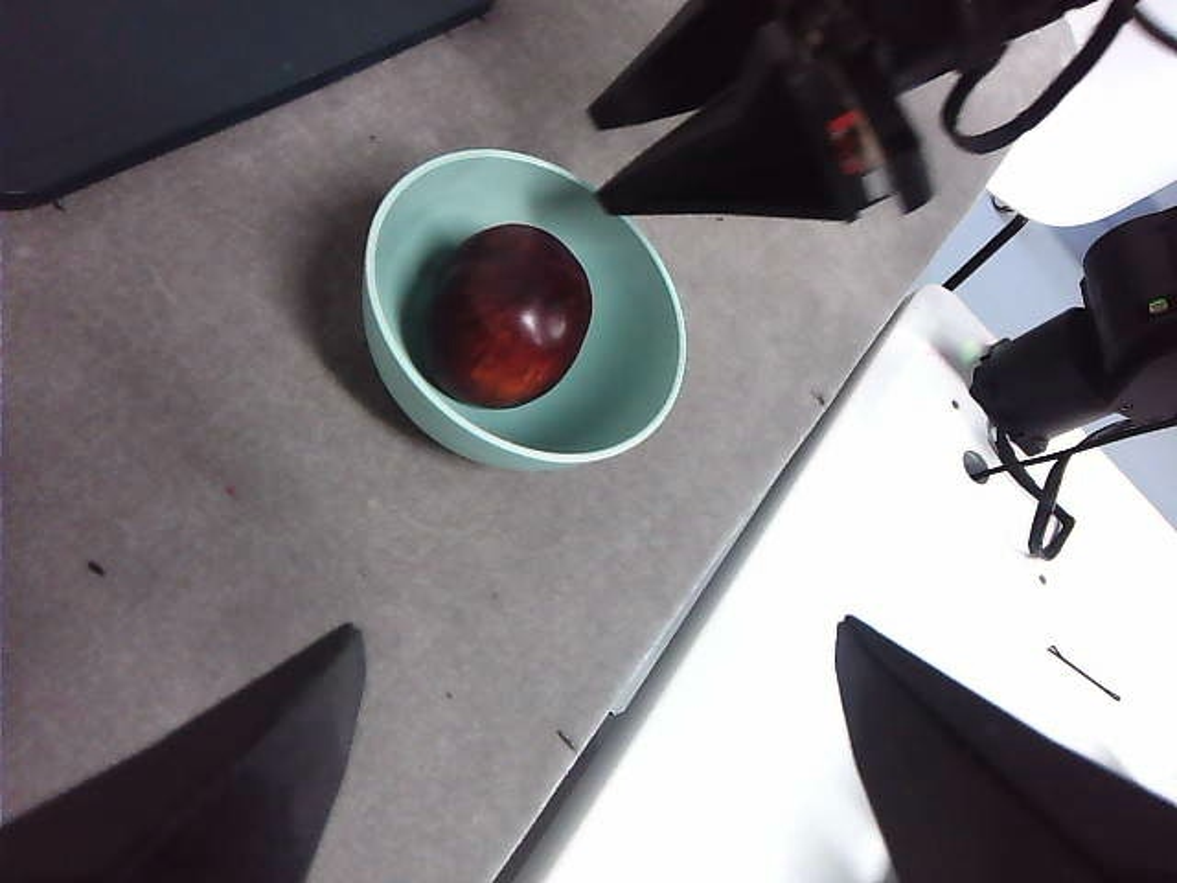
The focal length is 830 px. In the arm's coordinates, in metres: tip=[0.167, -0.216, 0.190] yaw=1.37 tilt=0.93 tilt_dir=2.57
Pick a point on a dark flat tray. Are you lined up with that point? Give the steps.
Dark flat tray: at (182, 74)
Going straight down, the gripper lands at: (365, 773)
Error right in the picture ≈ -0.102 m
Error up in the picture ≈ 0.232 m
Picture right, in the arm's axes = (cos(yaw), sin(yaw)) = (cos(1.37), sin(1.37)) = (0.199, 0.980)
Picture up, in the arm's axes = (-sin(yaw), cos(yaw)) = (-0.980, 0.199)
Move = error right × picture right + error up × picture up = -0.102 × (0.199, 0.980) + 0.232 × (-0.980, 0.199) = (-0.248, -0.054) m
Target = tip + move = (0.167, -0.216) + (-0.248, -0.054) = (-0.081, -0.270) m
Length of the move = √((-0.248)² + (-0.054)²) = 0.254 m
Lined up (within 0.02 m)? 0.254 ≥ 0.02, so no
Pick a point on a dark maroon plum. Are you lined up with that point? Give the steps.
Dark maroon plum: at (510, 315)
Going straight down, the gripper lands at: (365, 773)
Error right in the picture ≈ 0.017 m
Error up in the picture ≈ 0.138 m
Picture right, in the arm's axes = (cos(yaw), sin(yaw)) = (cos(1.37), sin(1.37)) = (0.199, 0.980)
Picture up, in the arm's axes = (-sin(yaw), cos(yaw)) = (-0.980, 0.199)
Move = error right × picture right + error up × picture up = 0.017 × (0.199, 0.980) + 0.138 × (-0.980, 0.199) = (-0.132, 0.044) m
Target = tip + move = (0.167, -0.216) + (-0.132, 0.044) = (0.035, -0.172) m
Length of the move = √((-0.132)² + 0.044²) = 0.139 m
Lined up (within 0.02 m)? 0.139 ≥ 0.02, so no
